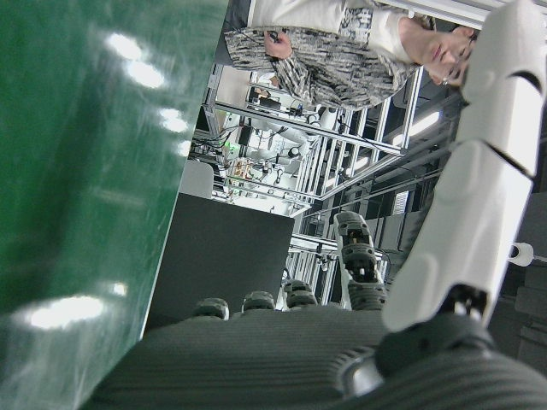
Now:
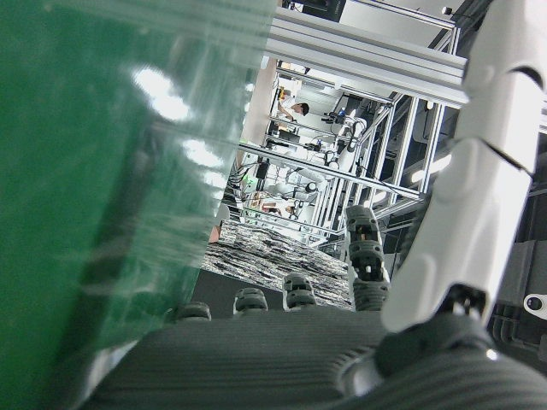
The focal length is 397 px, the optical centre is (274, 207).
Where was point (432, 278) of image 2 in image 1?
moved
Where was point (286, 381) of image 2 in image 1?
moved
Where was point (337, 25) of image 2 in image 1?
out of view
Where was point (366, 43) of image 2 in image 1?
out of view
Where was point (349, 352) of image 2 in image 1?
on the gripper
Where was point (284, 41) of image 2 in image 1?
out of view
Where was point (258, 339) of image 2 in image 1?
on the gripper
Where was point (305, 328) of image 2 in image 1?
on the gripper
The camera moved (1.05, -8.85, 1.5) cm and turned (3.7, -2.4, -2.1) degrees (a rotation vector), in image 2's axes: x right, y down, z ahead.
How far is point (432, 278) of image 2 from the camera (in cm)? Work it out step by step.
Same point in image 1: it moved, so can't triangulate
Estimated depth ≈ 8.3 cm
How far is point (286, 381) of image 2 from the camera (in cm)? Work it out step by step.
Same point in image 1: it moved, so can't triangulate
Estimated depth ≈ 9.0 cm
